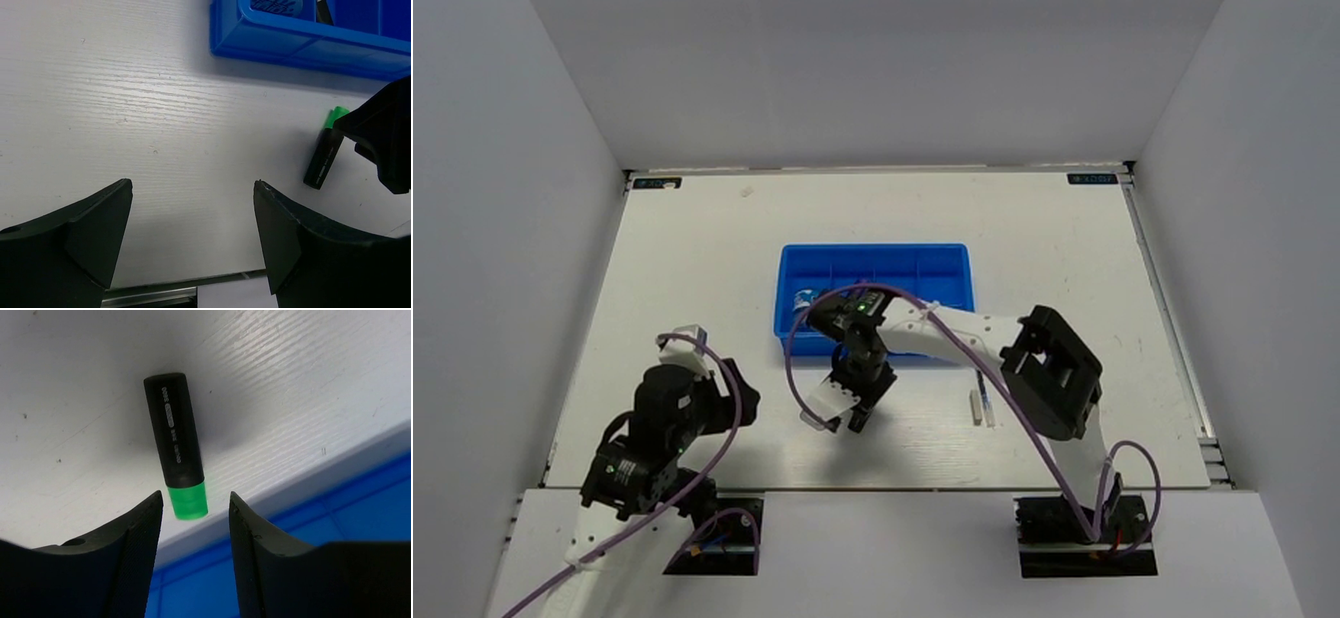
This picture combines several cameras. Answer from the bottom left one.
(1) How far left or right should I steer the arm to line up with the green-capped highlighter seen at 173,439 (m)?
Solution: Probably 0.013 metres to the left.
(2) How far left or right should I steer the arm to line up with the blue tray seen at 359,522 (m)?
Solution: Probably 0.112 metres to the right.
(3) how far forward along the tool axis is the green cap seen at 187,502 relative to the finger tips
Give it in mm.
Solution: Roughly 13 millimetres.
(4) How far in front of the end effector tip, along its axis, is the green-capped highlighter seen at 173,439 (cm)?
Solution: Around 2.9 centimetres to go.
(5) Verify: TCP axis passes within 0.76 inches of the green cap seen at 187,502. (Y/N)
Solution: N
